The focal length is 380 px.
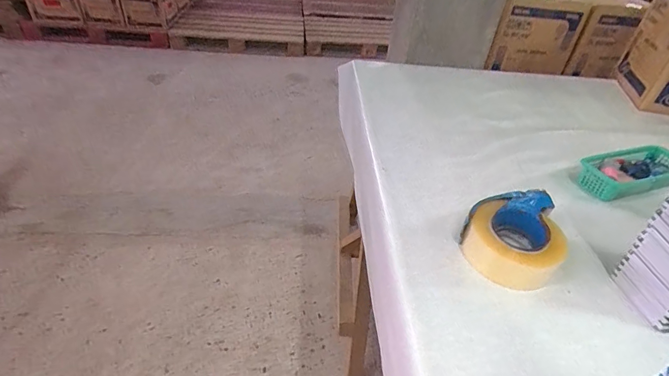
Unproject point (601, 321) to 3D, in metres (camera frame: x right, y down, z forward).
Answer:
(0.333, 0.166, 0.480)

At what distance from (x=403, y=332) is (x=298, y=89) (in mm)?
1986

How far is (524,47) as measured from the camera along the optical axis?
1155 mm

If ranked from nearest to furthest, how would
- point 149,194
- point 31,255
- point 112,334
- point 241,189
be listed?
point 112,334, point 31,255, point 149,194, point 241,189

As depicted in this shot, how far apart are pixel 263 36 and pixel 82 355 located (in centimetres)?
205.8

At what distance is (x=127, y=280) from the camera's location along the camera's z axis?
4.376 ft

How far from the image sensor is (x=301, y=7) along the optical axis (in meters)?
2.54

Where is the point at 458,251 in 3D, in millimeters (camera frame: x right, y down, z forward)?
(181, 92, 562)

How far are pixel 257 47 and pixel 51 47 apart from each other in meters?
1.18

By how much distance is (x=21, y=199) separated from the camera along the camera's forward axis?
4.857 ft

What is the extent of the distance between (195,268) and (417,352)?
1142mm

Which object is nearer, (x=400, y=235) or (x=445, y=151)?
(x=400, y=235)

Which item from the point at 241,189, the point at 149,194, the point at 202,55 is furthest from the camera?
the point at 202,55

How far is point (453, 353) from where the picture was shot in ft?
1.44

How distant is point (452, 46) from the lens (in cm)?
114.6

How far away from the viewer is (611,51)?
1.15 metres

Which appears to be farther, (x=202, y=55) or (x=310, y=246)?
(x=202, y=55)

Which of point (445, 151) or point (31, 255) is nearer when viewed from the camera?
point (445, 151)

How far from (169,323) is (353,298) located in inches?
23.43

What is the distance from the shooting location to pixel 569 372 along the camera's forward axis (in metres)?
0.43

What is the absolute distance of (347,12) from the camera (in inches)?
102.41

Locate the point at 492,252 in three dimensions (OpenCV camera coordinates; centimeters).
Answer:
(21.6, 8.8, 52.7)

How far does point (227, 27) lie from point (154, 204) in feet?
4.06
